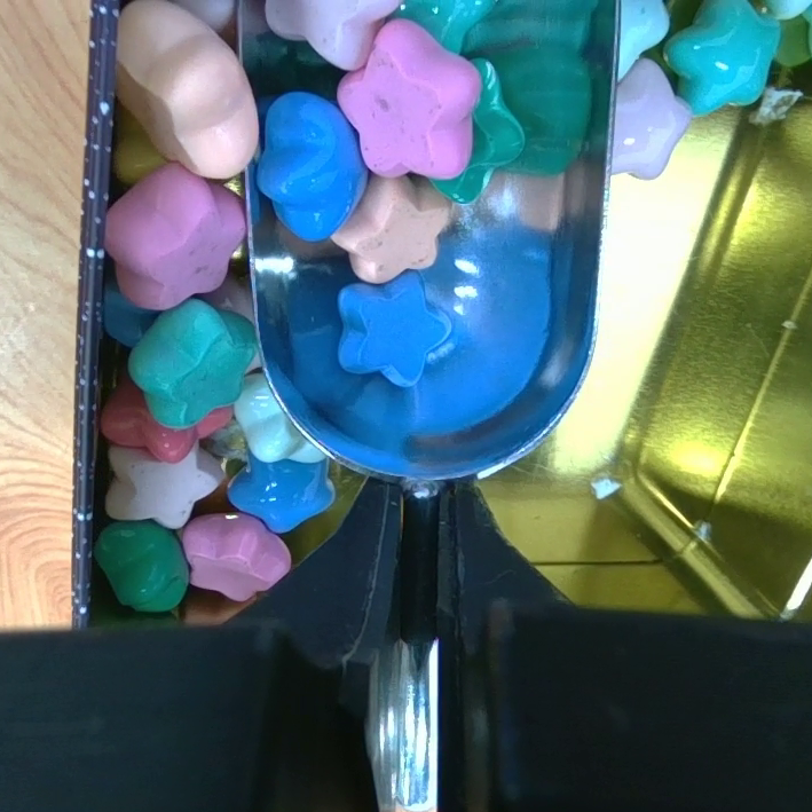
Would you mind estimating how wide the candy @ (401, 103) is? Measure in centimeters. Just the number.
2.0
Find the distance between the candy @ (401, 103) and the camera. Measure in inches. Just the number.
4.3
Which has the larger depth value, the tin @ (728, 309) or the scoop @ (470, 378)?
tin
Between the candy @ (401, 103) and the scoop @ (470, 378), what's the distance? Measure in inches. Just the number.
1.7
